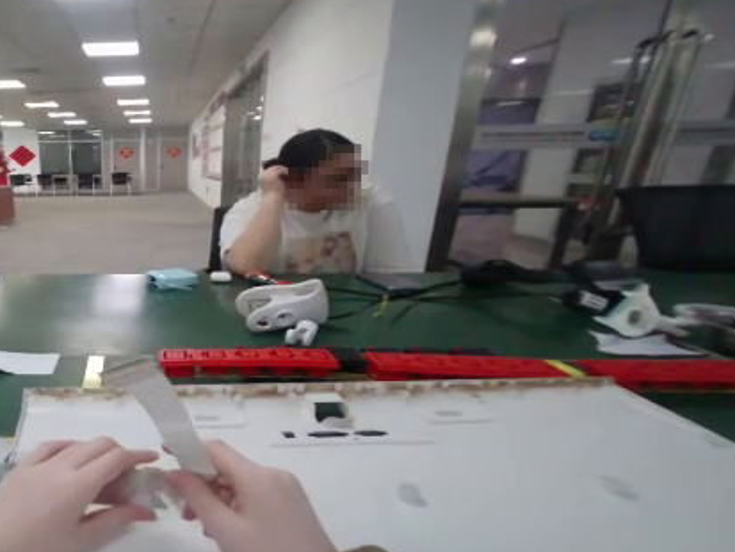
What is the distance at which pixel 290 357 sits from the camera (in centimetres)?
67.3

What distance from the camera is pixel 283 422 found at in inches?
22.32

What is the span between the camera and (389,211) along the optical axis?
5.217 feet

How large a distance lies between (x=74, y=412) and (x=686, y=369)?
659 mm

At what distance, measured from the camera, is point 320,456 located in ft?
1.69

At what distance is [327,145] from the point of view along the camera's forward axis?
1409mm

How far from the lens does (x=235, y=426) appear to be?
55.3 centimetres

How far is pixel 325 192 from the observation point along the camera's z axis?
1411mm

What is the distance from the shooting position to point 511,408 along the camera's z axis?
673 mm

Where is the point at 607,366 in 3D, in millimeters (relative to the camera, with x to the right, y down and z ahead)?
(236, 134, 789)

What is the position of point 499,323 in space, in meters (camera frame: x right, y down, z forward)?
(0.208, 0.114, 1.196)

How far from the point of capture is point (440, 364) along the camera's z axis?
28.69 inches

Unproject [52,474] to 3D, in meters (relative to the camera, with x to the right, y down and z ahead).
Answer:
(-0.174, 0.159, 0.296)
